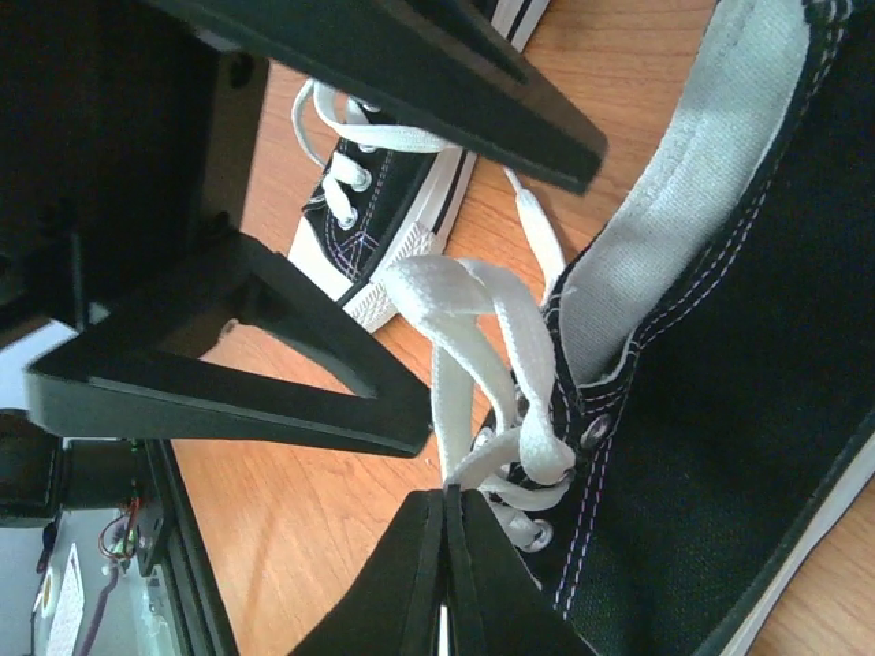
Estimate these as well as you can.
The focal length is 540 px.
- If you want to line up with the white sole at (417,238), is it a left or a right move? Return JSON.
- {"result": "left"}
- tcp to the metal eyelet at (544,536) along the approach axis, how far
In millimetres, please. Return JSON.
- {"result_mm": 27}
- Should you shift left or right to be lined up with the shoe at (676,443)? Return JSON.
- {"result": "right"}
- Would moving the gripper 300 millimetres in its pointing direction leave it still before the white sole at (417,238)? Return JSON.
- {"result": false}
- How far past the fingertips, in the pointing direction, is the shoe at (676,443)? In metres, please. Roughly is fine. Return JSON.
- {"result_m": 0.03}
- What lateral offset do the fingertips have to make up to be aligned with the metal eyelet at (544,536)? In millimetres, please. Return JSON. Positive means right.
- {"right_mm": 25}
